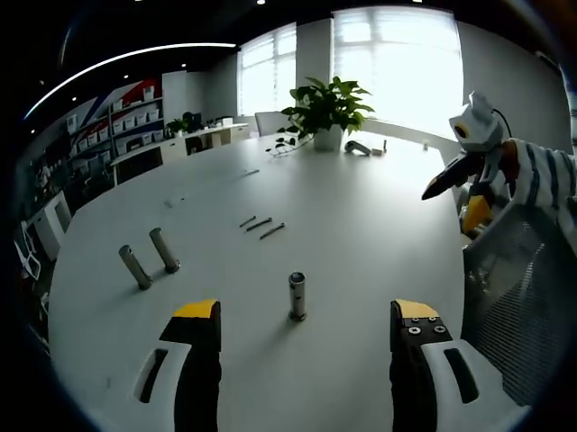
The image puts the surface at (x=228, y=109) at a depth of 149 in.
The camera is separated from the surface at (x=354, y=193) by 17 in.
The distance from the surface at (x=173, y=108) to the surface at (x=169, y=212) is 207 in.
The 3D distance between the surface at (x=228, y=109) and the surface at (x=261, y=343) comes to 193 in.
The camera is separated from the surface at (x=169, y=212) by 14 in.
